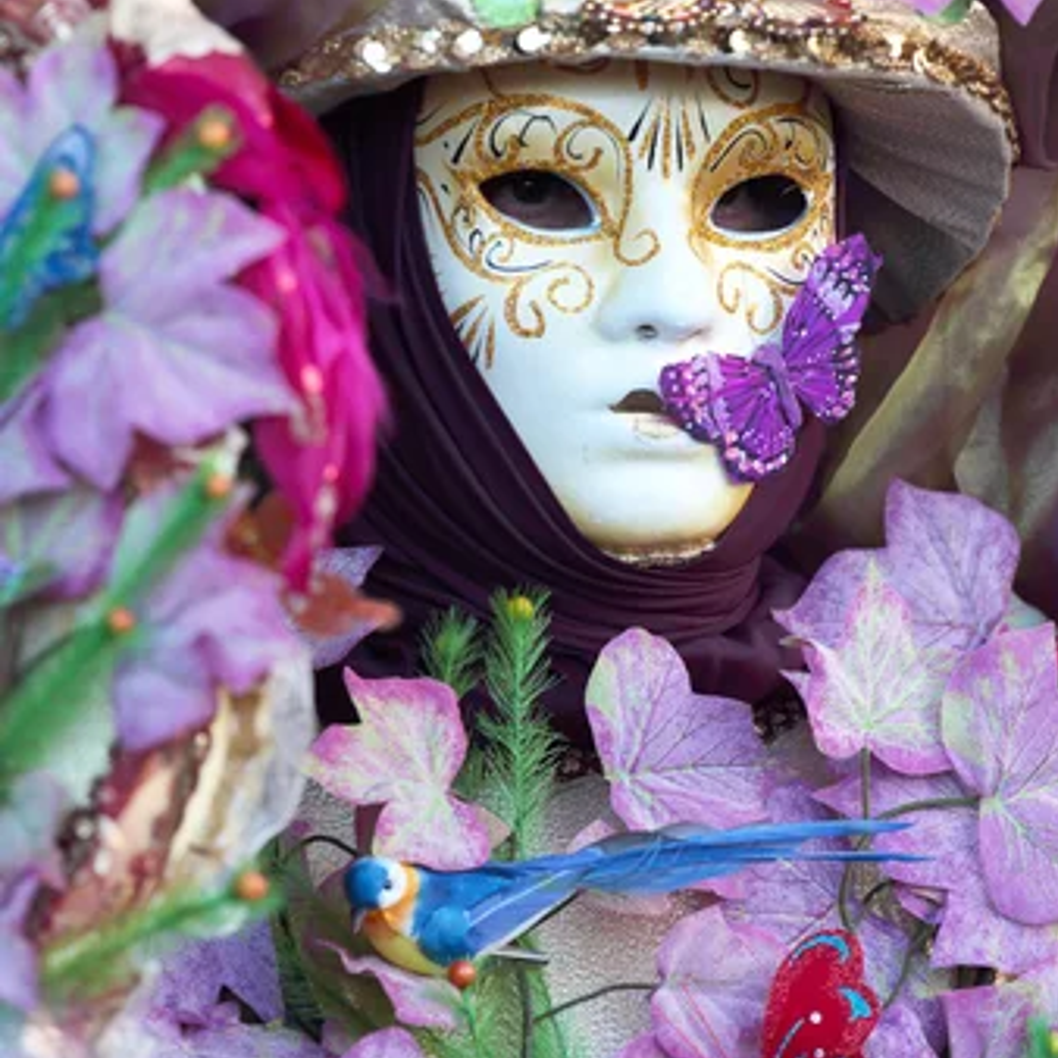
Operator: check: width of the white venetian mask < 0.3 m?
a. Yes b. No
Robot: a. Yes
Operator: is the blue bird figurine thinner than 0.074 m across
a. No b. Yes
Robot: b. Yes
Operator: I'd like the real length of the blue bird figurine, please.
a. 0.21 m b. 0.12 m
Robot: a. 0.21 m
